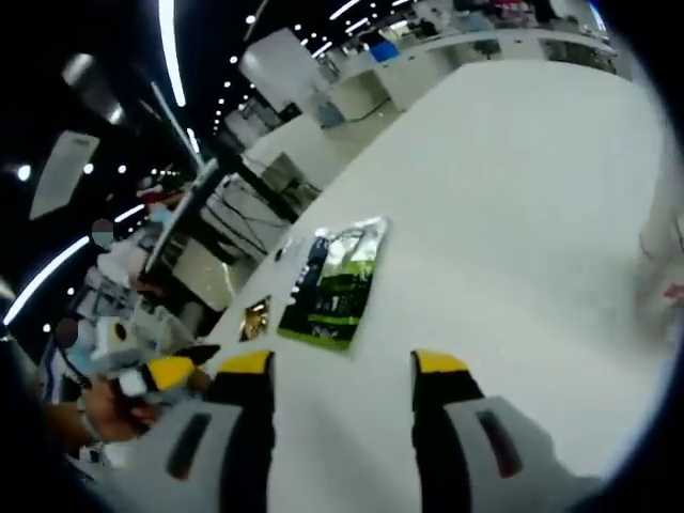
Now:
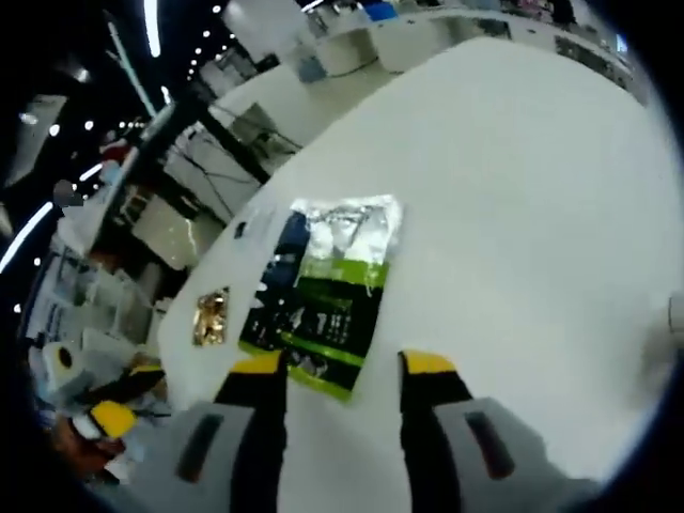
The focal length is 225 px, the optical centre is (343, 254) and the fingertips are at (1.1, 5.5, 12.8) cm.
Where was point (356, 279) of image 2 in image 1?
[357, 272]
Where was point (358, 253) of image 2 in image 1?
[359, 256]
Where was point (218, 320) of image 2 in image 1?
[263, 317]
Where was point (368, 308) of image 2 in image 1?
[364, 288]
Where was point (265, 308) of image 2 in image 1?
[297, 303]
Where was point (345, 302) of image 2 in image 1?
[350, 287]
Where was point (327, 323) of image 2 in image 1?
[339, 302]
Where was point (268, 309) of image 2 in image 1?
[299, 304]
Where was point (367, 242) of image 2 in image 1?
[364, 249]
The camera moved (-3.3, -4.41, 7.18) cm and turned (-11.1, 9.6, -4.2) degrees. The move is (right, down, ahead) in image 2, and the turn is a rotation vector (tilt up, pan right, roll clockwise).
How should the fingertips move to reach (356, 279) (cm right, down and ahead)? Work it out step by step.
Same point in image 1: (357, 272)
Lens distortion: small
With the camera's turn undone = (357, 272) rotated by (11.1, -9.6, 4.2) degrees = (319, 228)
Disparity in y = 228 - 279 = -51 px
Pixels from centre = 228 - 254 = -26 px
Depth = (focal length * move down - pixels from centre * move ahead) / disparity = (225 * (-4.41) - (-26) * 7.18) / (-51) = (-992.25 - (-186.68)) / (-51) = -805.57 / (-51) = 15.8 cm
Right of the camera = (x - centre x) * depth / focal length = (356 - 343) * 15.8 / 225 = 0.9 cm
Down from the camera = (y - centre y) * depth / focal length = (279 - 254) * 15.8 / 225 = 1.8 cm
From the fingertips = (right, down, depth) - fingertips = (0.9, 1.8, 15.8) - (1.1, 5.5, 12.8) = (-0.2, -3.7, 3.0) cm
Between the fingers? no
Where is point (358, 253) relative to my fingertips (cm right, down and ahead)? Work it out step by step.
Same point in image 1: (359, 256)
Lens distortion: small
With the camera's turn undone = (359, 256) rotated by (11.1, -9.6, 4.2) degrees = (323, 212)
Disparity in y = 212 - 253 = -41 px
Pixels from centre = 212 - 254 = -42 px
Depth = (focal length * move down - pixels from centre * move ahead) / disparity = (225 * (-4.41) - (-42) * 7.18) / (-41) = (-992.25 - (-301.56)) / (-41) = -690.69 / (-41) = 16.8 cm
Right of the camera = (x - centre x) * depth / focal length = (358 - 343) * 16.8 / 225 = 1.1 cm
Down from the camera = (y - centre y) * depth / focal length = (253 - 254) * 16.8 / 225 = -0.1 cm
From the fingertips = (right, down, depth) - fingertips = (1.1, -0.1, 16.8) - (1.1, 5.5, 12.8) = (0.0, -5.6, 4.0) cm
Between the fingers? no
